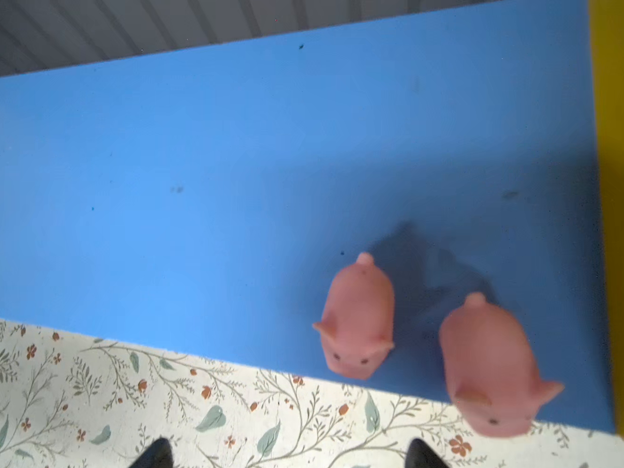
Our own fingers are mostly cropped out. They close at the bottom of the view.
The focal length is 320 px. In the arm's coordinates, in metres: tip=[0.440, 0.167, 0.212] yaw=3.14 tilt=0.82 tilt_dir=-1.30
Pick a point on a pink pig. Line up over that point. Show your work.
Pink pig: at (498, 391)
Spot straight below the gripper: (349, 409)
Gap right in the picture ≈ 0.068 m
Gap up in the picture ≈ 0.016 m
Picture right, in the arm's axes = (cos(yaw), sin(yaw)) = (cos(3.14), sin(3.14)) = (-1.000, 0.002)
Picture up, in the arm's axes = (-sin(yaw), cos(yaw)) = (-0.002, -1.000)
Move = gap right * picture right + gap up * picture up = 0.068 * (-1.000, 0.002) + 0.016 * (-0.002, -1.000) = (-0.068, -0.016) m
New position = tip + move = (0.440, 0.167) + (-0.068, -0.016) = (0.372, 0.151) m
Distance to move = sqrt((-0.068)^2 + (-0.016)^2) = 0.070 m
Lined up already (within 0.02 m)? 0.070 >= 0.02, so no
